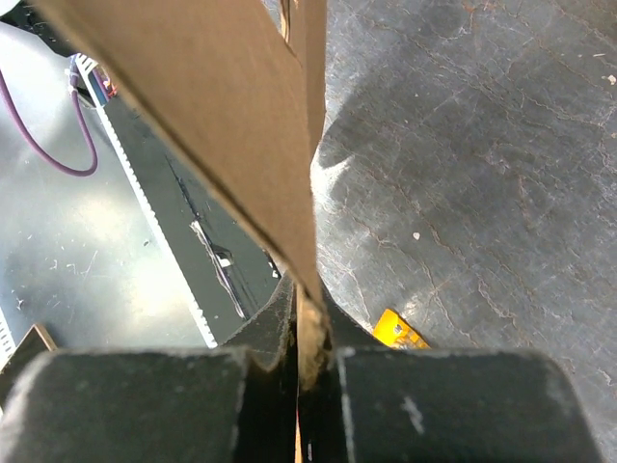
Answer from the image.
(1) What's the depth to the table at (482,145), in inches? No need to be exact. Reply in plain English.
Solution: The distance from the camera to the table at (482,145) is 14 in.
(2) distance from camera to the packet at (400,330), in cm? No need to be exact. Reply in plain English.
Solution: The estimated depth of the packet at (400,330) from the camera is 37 cm.
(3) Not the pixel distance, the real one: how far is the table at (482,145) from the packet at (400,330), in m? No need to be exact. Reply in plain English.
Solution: The Euclidean distance from the table at (482,145) to the packet at (400,330) measures 0.19 m.
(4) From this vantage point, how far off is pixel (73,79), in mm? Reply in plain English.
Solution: The distance from the camera to pixel (73,79) is 525 mm.
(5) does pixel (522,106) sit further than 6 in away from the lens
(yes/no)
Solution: yes
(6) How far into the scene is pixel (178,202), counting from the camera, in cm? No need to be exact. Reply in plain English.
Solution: Pixel (178,202) is at a depth of 47 cm.
